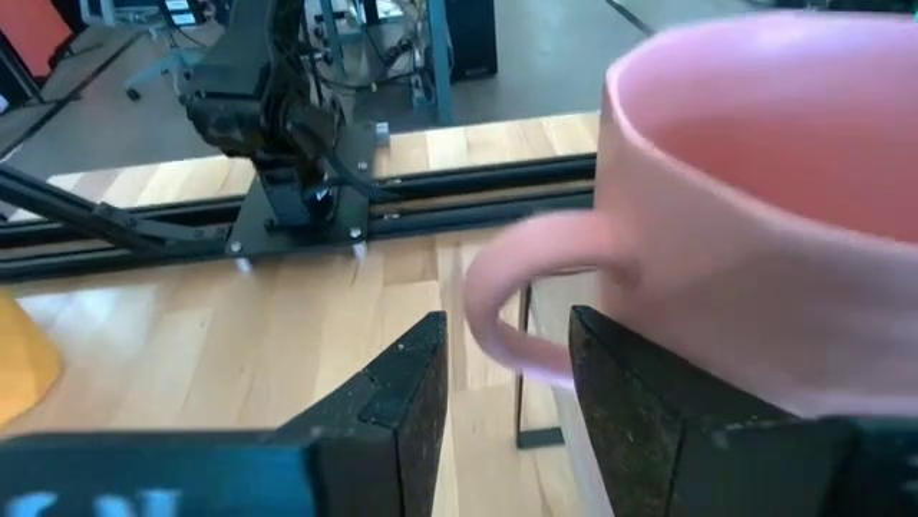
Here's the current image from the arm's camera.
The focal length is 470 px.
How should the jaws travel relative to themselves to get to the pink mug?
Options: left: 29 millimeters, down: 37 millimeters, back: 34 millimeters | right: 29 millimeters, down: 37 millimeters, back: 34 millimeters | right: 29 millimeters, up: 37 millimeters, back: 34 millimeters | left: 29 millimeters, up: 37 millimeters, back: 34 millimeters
right: 29 millimeters, up: 37 millimeters, back: 34 millimeters
